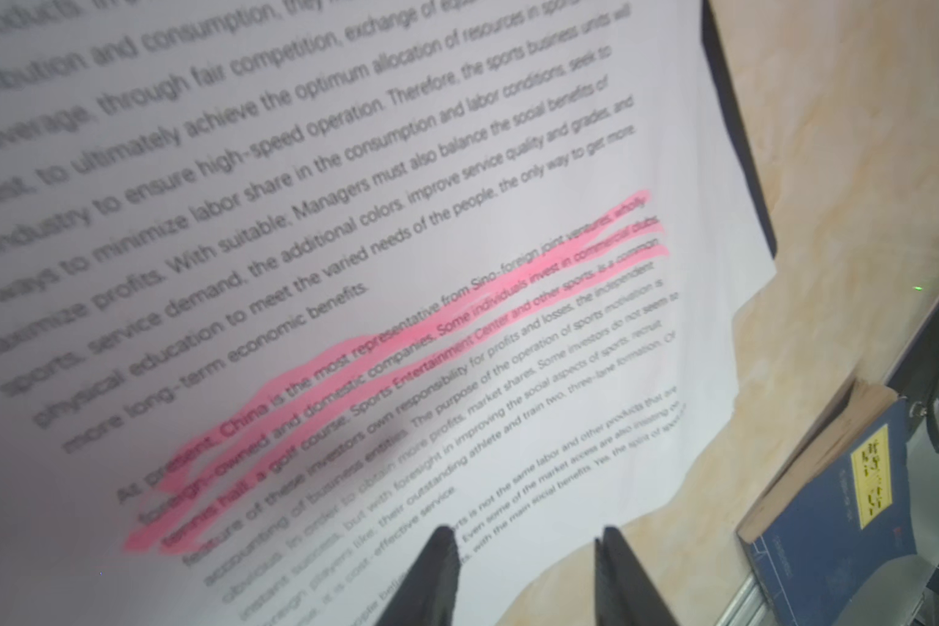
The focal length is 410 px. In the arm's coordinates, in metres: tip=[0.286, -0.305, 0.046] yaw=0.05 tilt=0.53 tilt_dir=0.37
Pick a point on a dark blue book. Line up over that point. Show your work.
Dark blue book: pixel (827, 526)
Where the gripper would land: (463, 463)
Error right in the image ~ 0.243 m
Error up in the image ~ -0.127 m
Image right, in the arm's axes = (cos(yaw), sin(yaw)) = (cos(0.05), sin(0.05)) = (0.999, 0.050)
Image up, in the arm's axes = (-sin(yaw), cos(yaw)) = (-0.050, 0.999)
Move = error right * image right + error up * image up = 0.243 * (0.999, 0.050) + (-0.127) * (-0.050, 0.999) = (0.249, -0.115) m
Target = tip + move = (0.286, -0.305) + (0.249, -0.115) = (0.535, -0.420) m
Length of the move = sqrt(0.249**2 + (-0.115)**2) = 0.274 m
Lined up to begin with (within 0.02 m)? 0.274 >= 0.02, so no
